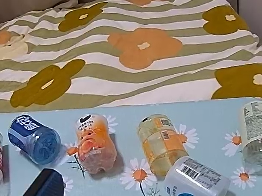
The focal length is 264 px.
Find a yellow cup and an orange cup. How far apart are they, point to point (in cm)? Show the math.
Yellow cup: pixel (161, 145), depth ≈ 36.4 cm
Orange cup: pixel (95, 145), depth ≈ 36.7 cm
Gap across the image ≈ 9.6 cm
Depth gap = 36.7 − 36.4 = 0.3 cm
Total distance = √(gap across the image² + depth gap²) = √(9.6² + 0.3²) = 9.6 cm
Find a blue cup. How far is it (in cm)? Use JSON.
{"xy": [35, 137], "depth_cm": 37.9}
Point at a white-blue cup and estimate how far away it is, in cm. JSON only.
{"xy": [198, 186], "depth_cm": 31.2}
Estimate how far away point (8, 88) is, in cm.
88.1
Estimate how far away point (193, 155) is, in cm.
41.6
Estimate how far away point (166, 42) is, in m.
1.02
